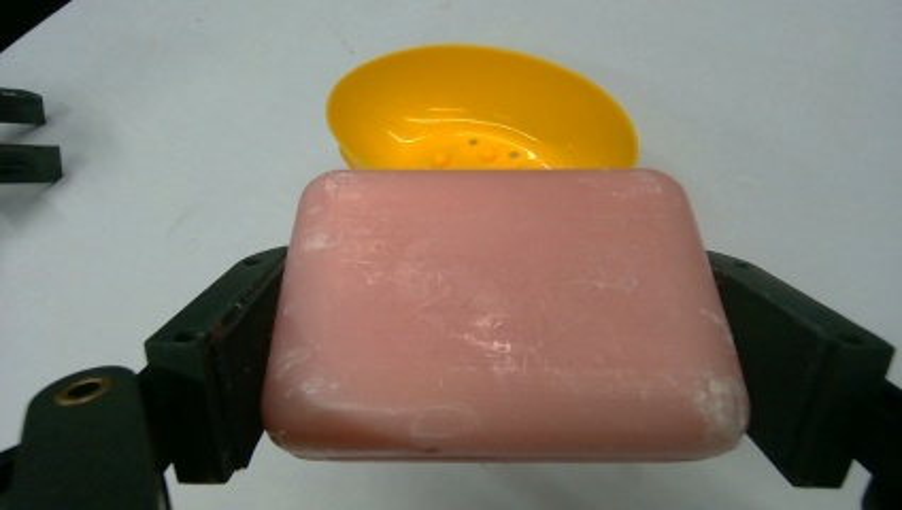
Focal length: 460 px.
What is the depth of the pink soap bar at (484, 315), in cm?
7.1
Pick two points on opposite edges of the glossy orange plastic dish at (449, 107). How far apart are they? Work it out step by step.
Real size ~ 11.6 cm
Edges: (328, 107), (620, 107)
Size in the image = 620 - 328 = 292 px
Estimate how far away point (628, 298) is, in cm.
7.1
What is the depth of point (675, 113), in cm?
22.4
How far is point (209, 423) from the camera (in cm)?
6.6
